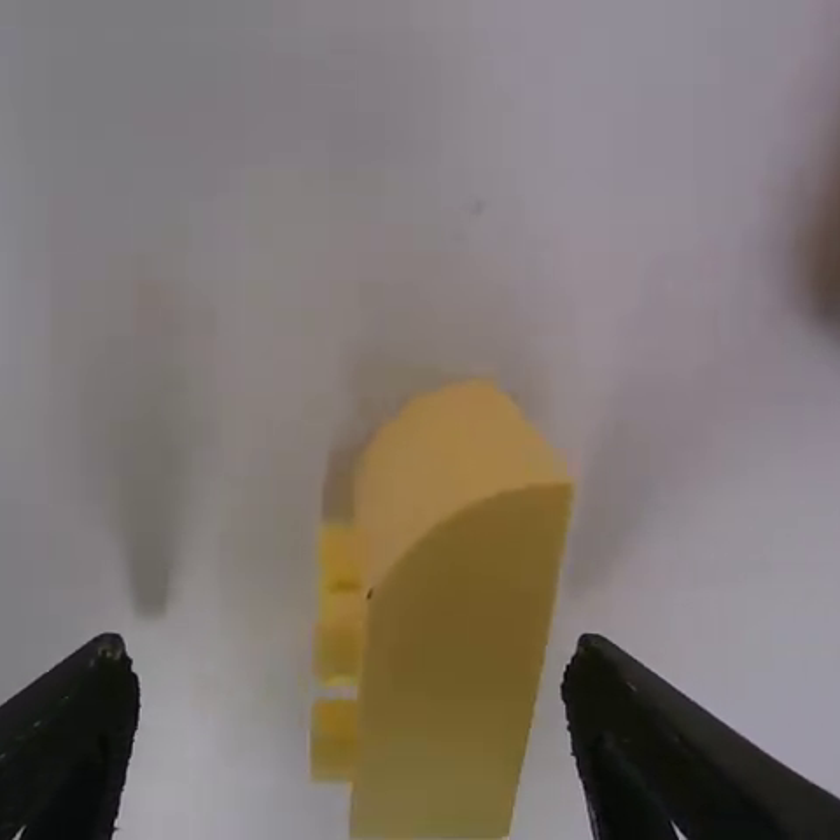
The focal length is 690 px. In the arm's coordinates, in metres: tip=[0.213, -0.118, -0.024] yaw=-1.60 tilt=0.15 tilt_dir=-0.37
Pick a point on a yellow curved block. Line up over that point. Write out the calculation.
Yellow curved block: pixel (462, 490)
Going straight down, the gripper lands at: (347, 674)
Error right in the picture: about 0.011 m
Error up in the picture: about 0.036 m
Picture right, in the arm's axes = (cos(yaw), sin(yaw)) = (cos(-1.60), sin(-1.60)) = (-0.029, -1.000)
Picture up, in the arm's axes = (-sin(yaw), cos(yaw)) = (1.000, -0.029)
Move = error right * picture right + error up * picture up = 0.011 * (-0.029, -1.000) + 0.036 * (1.000, -0.029) = (0.036, -0.012) m
Target = tip + move = (0.213, -0.118) + (0.036, -0.012) = (0.249, -0.130) m
Distance to move = sqrt(0.036^2 + (-0.012)^2) = 0.038 m
Lined up before moving (within 0.02 m)? 0.038 >= 0.02, so no
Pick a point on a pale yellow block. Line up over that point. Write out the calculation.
Pale yellow block: pixel (342, 742)
Going straight down, the gripper lands at: (347, 674)
Error right in the picture: about -0.001 m
Error up in the picture: about 0.002 m
Picture right, in the arm's axes = (cos(yaw), sin(yaw)) = (cos(-1.60), sin(-1.60)) = (-0.029, -1.000)
Picture up, in the arm's axes = (-sin(yaw), cos(yaw)) = (1.000, -0.029)
Move = error right * picture right + error up * picture up = -0.001 * (-0.029, -1.000) + 0.002 * (1.000, -0.029) = (0.002, 0.001) m
Target = tip + move = (0.213, -0.118) + (0.002, 0.001) = (0.215, -0.117) m
Distance to move = sqrt(0.002^2 + 0.001^2) = 0.002 m
Lined up before moving (within 0.02 m)? 0.002 < 0.02, so yes
